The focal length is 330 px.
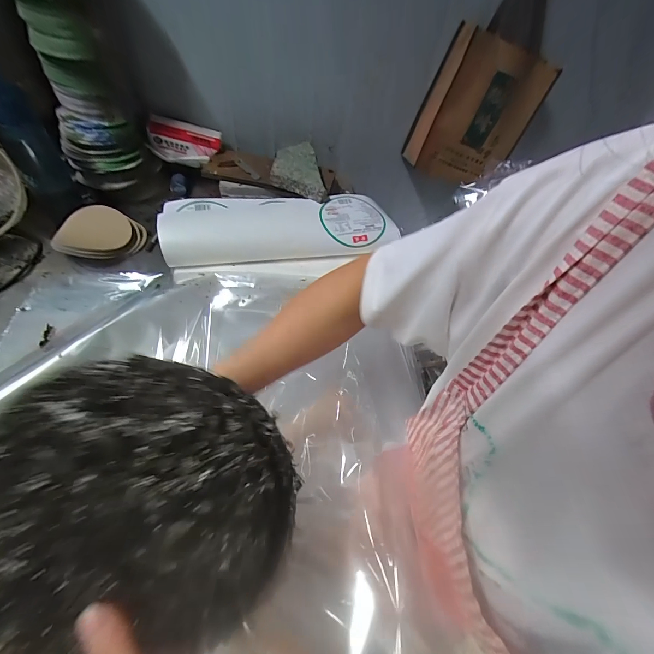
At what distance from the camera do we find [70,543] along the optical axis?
0.220 metres

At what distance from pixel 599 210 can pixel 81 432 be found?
34.3 cm

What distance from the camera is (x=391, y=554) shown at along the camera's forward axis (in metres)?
0.444

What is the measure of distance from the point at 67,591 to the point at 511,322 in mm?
337

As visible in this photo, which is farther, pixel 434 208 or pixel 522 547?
pixel 434 208

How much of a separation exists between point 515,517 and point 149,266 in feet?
2.308

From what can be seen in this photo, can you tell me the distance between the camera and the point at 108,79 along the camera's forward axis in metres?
0.667

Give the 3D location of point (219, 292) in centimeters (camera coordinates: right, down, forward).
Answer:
(-20.0, -6.3, 62.0)

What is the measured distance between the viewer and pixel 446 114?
0.802 metres

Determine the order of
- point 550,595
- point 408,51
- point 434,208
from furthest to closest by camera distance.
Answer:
point 434,208 → point 408,51 → point 550,595

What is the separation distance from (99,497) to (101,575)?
0.051 meters

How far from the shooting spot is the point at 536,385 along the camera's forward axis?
202 millimetres

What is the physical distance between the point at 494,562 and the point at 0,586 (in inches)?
12.46

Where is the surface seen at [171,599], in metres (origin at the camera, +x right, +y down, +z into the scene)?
(-0.103, 0.180, 0.220)

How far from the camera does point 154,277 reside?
63.9cm

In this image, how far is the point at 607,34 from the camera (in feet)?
2.538

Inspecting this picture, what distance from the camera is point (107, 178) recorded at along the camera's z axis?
72.9cm

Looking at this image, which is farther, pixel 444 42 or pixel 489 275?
pixel 444 42

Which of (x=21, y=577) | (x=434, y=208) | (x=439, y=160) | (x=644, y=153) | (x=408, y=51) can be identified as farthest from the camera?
(x=434, y=208)

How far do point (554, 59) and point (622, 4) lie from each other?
16.0 cm

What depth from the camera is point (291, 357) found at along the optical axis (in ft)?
1.184

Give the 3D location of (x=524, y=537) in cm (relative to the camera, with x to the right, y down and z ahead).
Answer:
(12.0, 12.8, 20.2)

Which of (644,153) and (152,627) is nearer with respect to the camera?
(644,153)
